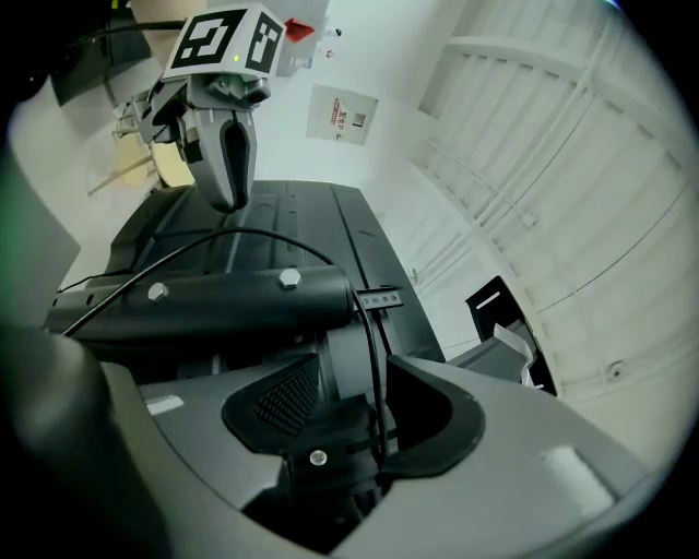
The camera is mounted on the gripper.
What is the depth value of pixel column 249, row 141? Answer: roughly 13.9 centimeters
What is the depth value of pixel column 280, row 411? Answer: roughly 5.8 centimeters
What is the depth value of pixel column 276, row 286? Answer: roughly 9.8 centimeters
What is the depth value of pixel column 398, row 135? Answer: roughly 137.6 centimeters
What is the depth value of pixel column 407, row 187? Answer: roughly 191.4 centimeters
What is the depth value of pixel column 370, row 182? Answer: roughly 184.8 centimeters
